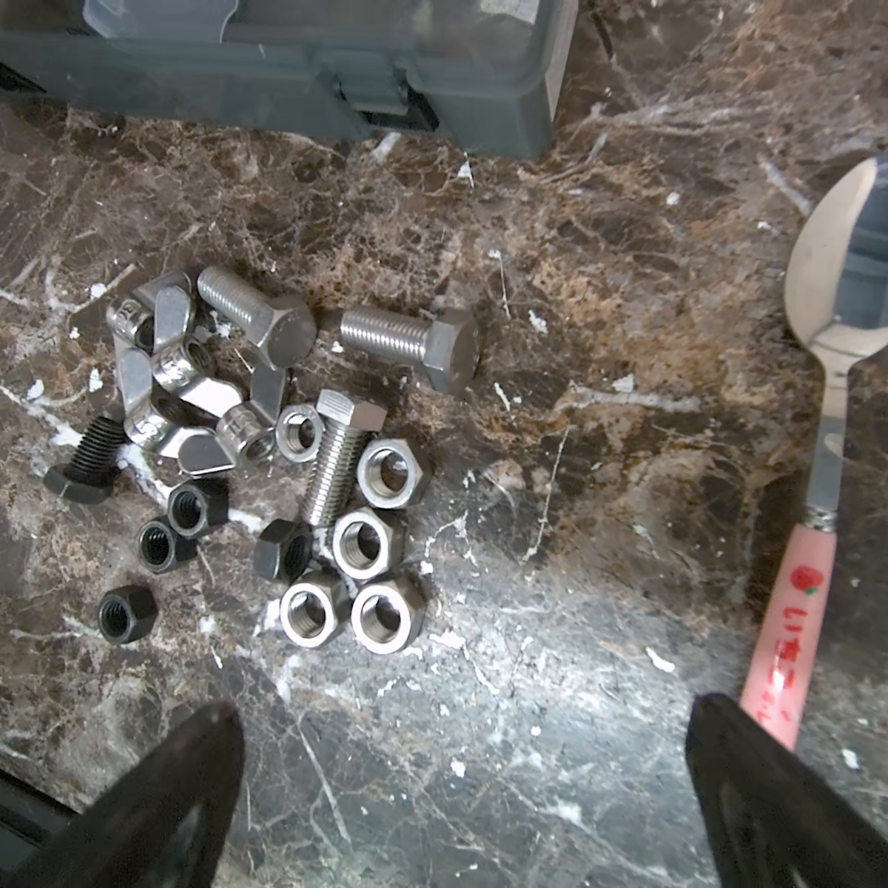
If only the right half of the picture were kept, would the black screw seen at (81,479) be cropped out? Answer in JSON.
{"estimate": "yes"}
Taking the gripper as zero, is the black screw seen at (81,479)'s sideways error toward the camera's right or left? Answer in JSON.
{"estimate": "left"}
